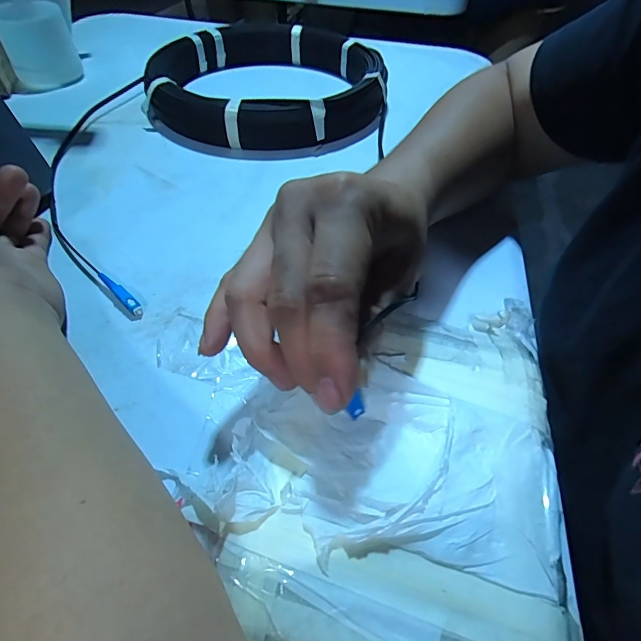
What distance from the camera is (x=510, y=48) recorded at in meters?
1.61

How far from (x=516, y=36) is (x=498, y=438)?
1952 mm

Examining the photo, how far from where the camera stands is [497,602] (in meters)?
0.14

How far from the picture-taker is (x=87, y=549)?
116 millimetres

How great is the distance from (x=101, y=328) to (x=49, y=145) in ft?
0.94

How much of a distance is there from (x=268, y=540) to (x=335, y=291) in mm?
108

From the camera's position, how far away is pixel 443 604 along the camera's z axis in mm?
145

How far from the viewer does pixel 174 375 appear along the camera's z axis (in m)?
0.24

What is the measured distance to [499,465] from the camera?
0.586 feet

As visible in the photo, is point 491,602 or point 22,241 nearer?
point 491,602

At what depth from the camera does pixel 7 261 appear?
22.1cm

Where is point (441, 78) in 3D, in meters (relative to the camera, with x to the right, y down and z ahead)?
(0.201, -0.403, 0.671)

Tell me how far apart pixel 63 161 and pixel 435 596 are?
18.89 inches

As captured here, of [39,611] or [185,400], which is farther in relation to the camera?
[185,400]

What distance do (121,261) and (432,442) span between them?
10.58 inches

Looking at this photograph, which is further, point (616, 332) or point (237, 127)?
point (237, 127)

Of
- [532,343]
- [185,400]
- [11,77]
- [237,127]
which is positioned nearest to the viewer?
[185,400]

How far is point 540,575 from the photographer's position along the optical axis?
6.01 inches

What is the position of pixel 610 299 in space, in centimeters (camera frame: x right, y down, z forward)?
(14.9, -1.1, 20.5)

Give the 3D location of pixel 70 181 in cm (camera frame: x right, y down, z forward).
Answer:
(-24.5, -13.5, 37.8)

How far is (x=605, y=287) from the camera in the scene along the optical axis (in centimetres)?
21.0

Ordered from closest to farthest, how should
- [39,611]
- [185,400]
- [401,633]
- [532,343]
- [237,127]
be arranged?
[39,611], [401,633], [185,400], [532,343], [237,127]

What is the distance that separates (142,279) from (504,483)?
0.899ft
